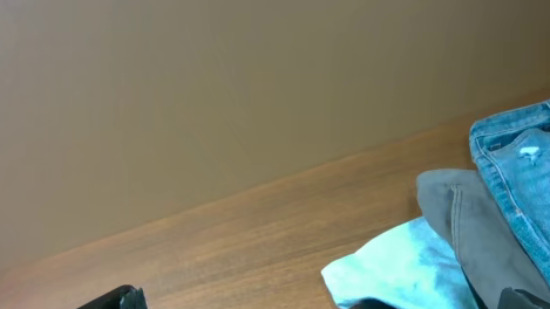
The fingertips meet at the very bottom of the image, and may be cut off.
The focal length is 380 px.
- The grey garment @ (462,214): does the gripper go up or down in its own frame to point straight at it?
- Move the gripper down.
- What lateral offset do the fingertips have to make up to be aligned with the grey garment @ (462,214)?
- It comes to 11.4 centimetres to the right.
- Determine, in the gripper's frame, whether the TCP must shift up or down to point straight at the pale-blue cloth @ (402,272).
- Go down.
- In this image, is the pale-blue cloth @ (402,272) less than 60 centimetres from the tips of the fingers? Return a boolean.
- True
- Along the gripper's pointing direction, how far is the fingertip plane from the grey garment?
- Close to 19.6 centimetres.
